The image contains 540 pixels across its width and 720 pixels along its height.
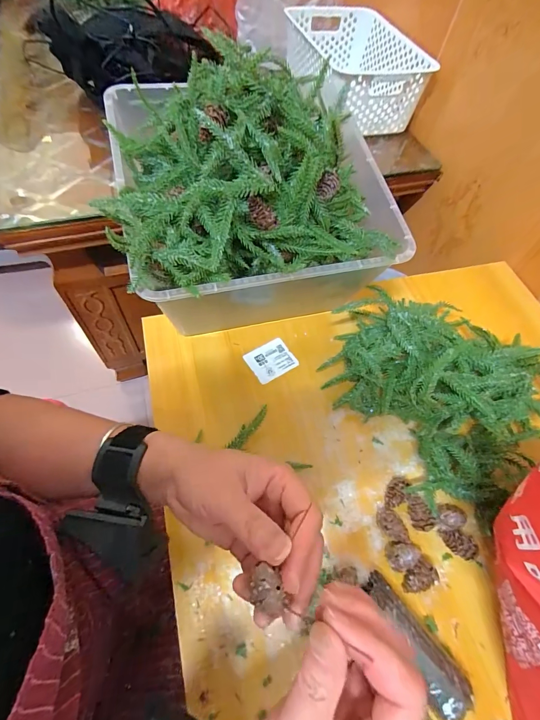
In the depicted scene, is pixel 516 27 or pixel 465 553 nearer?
pixel 465 553

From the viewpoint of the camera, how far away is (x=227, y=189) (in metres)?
0.29

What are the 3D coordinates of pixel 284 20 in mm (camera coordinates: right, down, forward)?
(32, -773, 781)

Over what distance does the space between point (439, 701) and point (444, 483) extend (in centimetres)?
17.0

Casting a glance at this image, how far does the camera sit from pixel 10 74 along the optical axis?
0.77 metres

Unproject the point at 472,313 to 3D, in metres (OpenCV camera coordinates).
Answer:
(0.349, -0.080, 0.592)

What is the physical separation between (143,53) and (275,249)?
654mm

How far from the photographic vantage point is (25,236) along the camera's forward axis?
51.2 cm

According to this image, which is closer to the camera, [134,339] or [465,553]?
[465,553]

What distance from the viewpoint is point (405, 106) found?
2.225 feet

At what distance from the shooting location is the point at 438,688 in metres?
0.28

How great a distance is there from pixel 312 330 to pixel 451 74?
0.56m

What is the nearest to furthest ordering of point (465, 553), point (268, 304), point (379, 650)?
point (379, 650) → point (465, 553) → point (268, 304)

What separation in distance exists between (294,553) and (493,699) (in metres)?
0.29

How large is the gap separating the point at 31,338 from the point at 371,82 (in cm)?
139.2

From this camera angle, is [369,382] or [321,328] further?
[321,328]

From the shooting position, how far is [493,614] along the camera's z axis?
325 mm

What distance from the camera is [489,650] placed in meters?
0.31

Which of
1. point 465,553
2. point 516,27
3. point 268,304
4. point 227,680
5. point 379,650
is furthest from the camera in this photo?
point 516,27

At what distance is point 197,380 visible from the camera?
1.395 feet

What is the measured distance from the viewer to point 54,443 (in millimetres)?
266

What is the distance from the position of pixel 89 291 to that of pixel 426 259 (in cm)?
71.0

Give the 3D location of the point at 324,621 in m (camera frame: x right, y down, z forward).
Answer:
(0.024, 0.115, 0.150)
